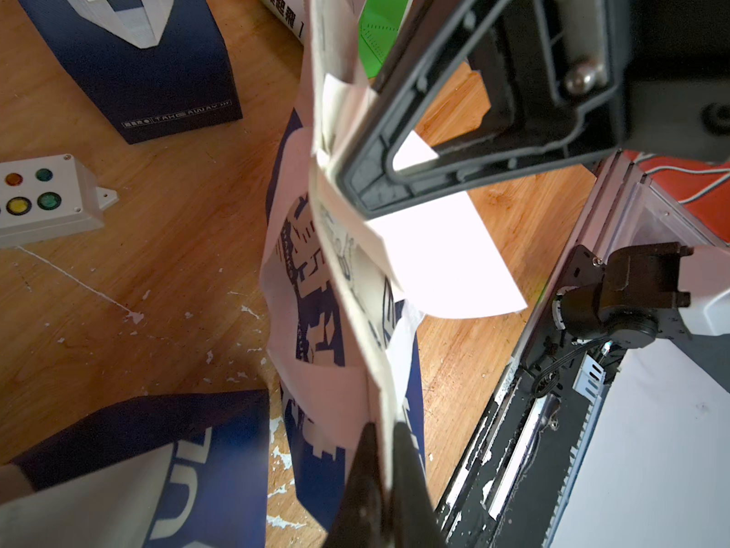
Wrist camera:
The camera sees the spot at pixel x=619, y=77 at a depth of 72 millimeters.
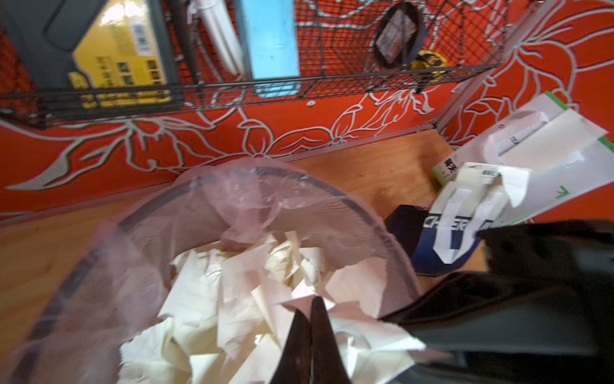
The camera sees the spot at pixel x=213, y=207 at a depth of 186 millimeters.
